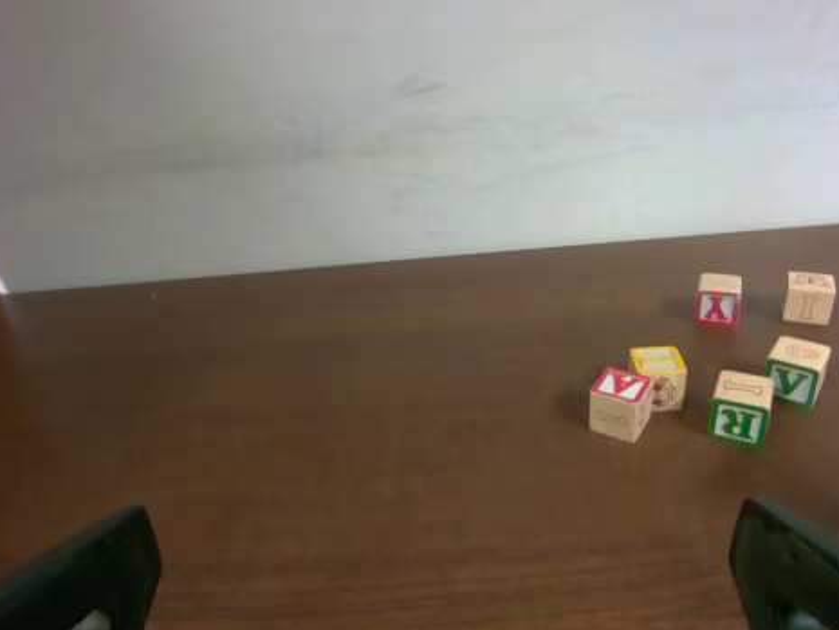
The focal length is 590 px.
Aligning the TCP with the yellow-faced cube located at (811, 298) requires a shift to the right.
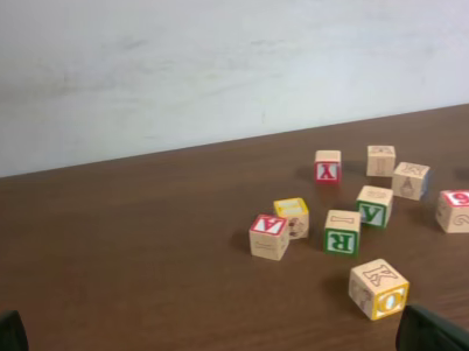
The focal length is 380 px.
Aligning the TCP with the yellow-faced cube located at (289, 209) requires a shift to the right.
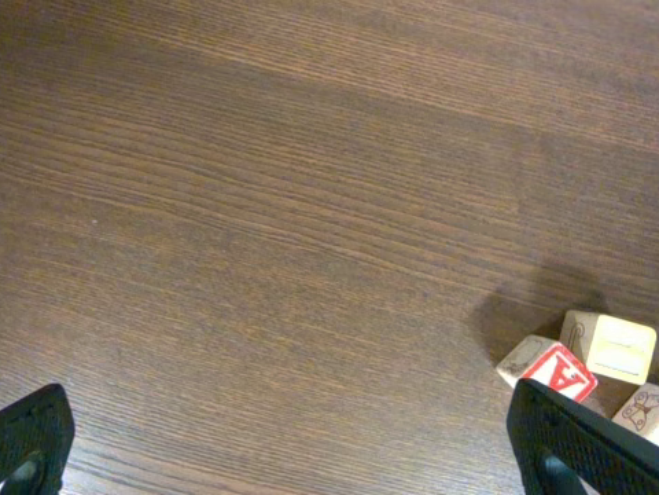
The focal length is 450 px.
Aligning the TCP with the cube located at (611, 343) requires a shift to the right.
